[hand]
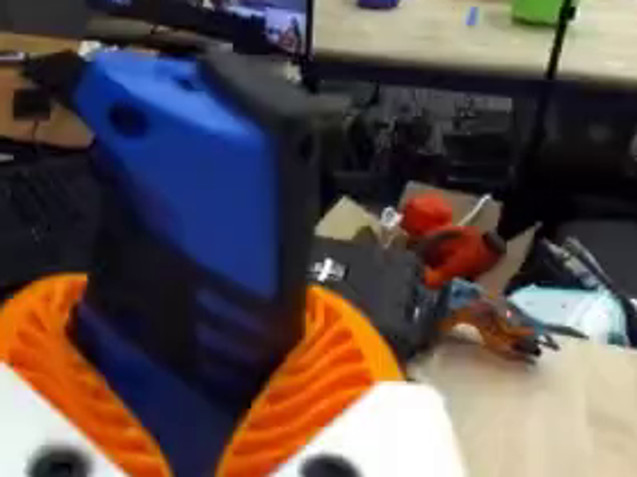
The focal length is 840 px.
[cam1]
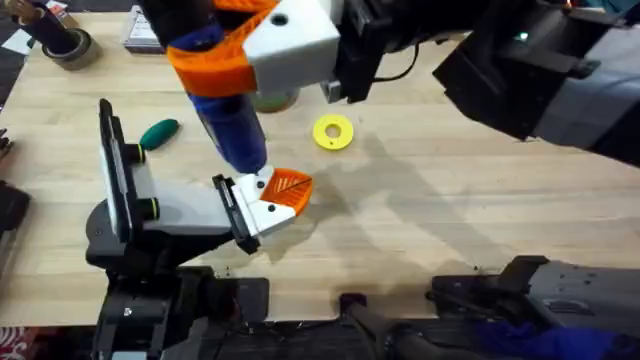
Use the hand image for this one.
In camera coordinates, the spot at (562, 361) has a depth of 0.9 m.
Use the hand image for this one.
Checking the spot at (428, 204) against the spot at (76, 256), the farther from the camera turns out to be the spot at (428, 204).
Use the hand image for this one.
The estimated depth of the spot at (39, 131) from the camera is 1.5 m.
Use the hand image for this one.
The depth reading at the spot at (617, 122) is 2.7 m.
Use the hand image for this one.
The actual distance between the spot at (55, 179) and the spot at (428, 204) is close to 0.6 m.
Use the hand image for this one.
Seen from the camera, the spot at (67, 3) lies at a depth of 3.2 m.
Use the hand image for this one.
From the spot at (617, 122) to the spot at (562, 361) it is 1.9 m.
